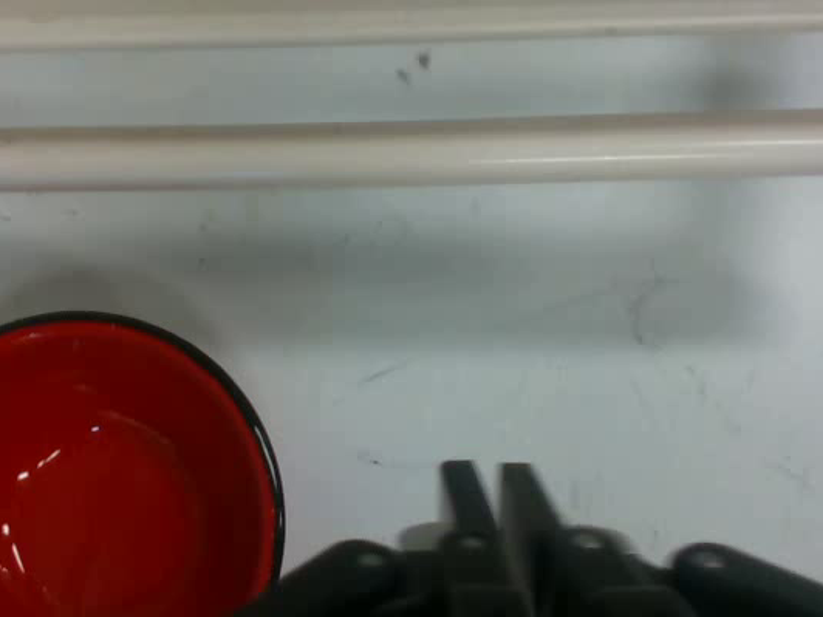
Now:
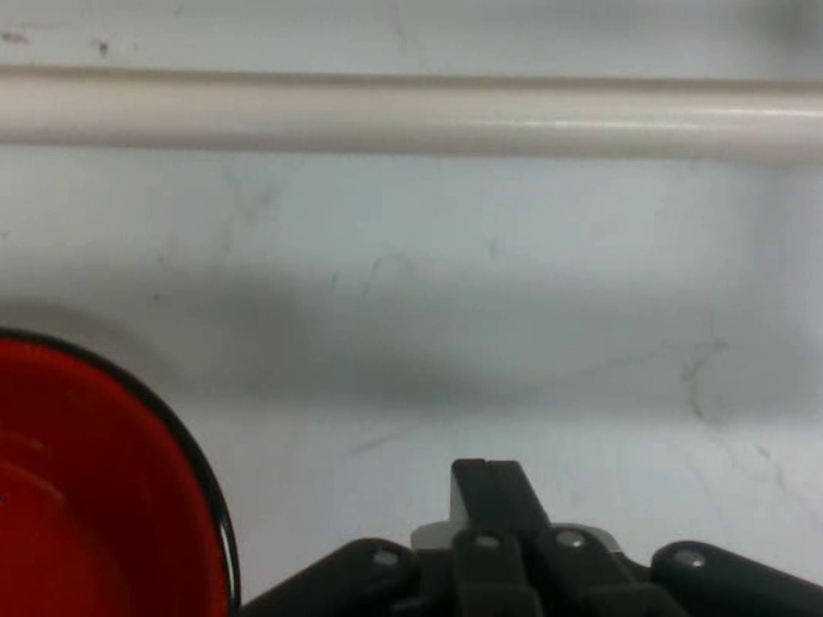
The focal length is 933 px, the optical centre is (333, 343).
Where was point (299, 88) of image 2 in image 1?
[308, 145]
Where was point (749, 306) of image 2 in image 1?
[686, 249]
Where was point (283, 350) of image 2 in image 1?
[306, 301]
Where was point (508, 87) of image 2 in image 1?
[466, 138]
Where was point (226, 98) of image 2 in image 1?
[254, 155]
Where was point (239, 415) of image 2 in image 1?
[273, 355]
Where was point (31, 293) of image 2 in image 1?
[101, 260]
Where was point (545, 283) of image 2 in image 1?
[518, 236]
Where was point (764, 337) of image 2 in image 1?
[698, 275]
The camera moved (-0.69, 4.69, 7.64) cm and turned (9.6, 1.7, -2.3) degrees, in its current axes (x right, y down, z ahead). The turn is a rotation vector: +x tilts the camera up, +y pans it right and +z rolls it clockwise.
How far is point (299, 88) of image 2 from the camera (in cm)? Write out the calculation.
Match in image 1: (308, 145)
Lens distortion: small
Corrected for the turn = (308, 145) rotated by (-9.6, -1.7, 2.3) degrees = (286, 303)
Shift in y = 303 - 88 = 215 px
Pixels from centre = 303 - 343 = -40 px
Depth = (focal length * move down - pixels from centre * move ahead) / shift = (933 * 4.69 - (-40) * 7.64) / 215 = (4375.77 - (-305.6)) / 215 = 4681.37 / 215 = 21.8 cm
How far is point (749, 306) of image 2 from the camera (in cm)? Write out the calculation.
Match in image 1: (686, 249)
Lens distortion: small
Corrected for the turn = (686, 249) rotated by (-9.6, -1.7, 2.3) degrees = (654, 419)
Shift in y = 419 - 306 = 113 px
Pixels from centre = 419 - 343 = 76 px
Depth = (focal length * move down - pixels from centre * move ahead) / shift = (933 * 4.69 - 76 * 7.64) / 113 = (4375.77 - 580.64) / 113 = 3795.13 / 113 = 33.6 cm
